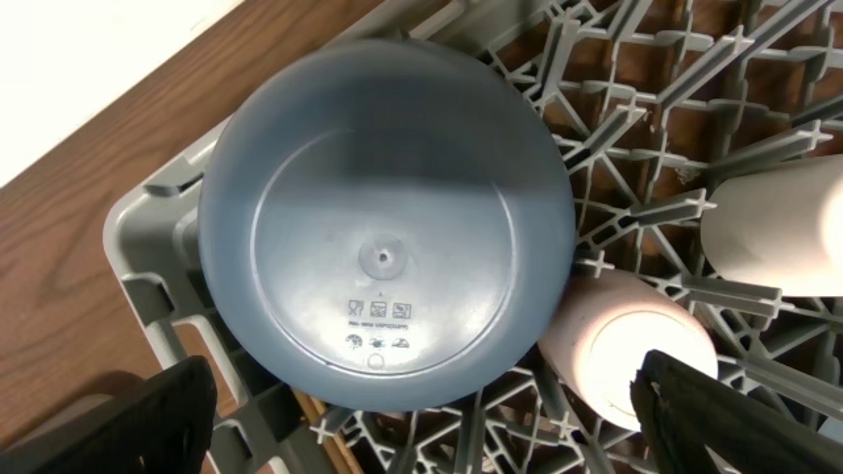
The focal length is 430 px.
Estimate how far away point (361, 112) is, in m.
0.180
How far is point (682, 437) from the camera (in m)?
0.082
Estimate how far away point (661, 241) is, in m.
0.261
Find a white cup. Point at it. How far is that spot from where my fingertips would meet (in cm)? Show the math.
Where the fingertips would meet: at (416, 392), depth ~ 9.5 cm
White cup: at (619, 320), depth ~ 17.9 cm
Ahead = object depth - fingertip depth = 17.9 - 9.5 = 8.4 cm
Right of the fingertips ~ 8.5 cm
Down from the fingertips ~ 0.1 cm
Distance = sqrt(ahead**2 + right**2 + down**2) = sqrt(8.4**2 + 8.5**2 + 0.1**2) = 12.0 cm
